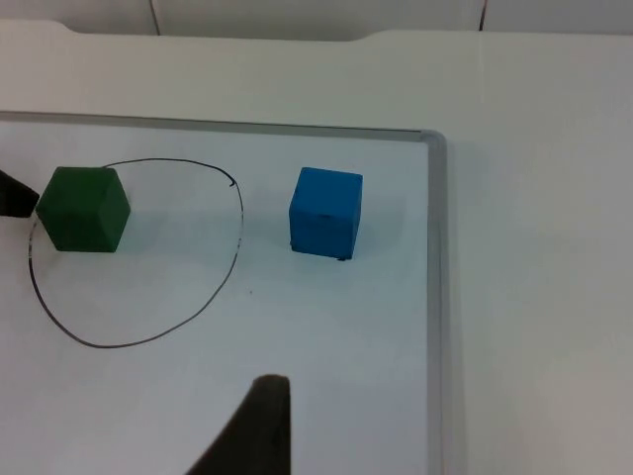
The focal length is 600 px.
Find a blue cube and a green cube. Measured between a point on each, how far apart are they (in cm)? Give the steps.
Blue cube: pixel (324, 213), depth ≈ 44.5 cm
Green cube: pixel (83, 209), depth ≈ 45.4 cm
Gap across the image ≈ 18.1 cm
Depth gap = 45.4 - 44.5 = 0.9 cm
Total distance = √(gap across the image² + depth gap²) = √(18.1² + 0.9²) = 18.1 cm
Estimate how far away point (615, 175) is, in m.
0.545
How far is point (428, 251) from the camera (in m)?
0.485
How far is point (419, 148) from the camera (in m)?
0.571
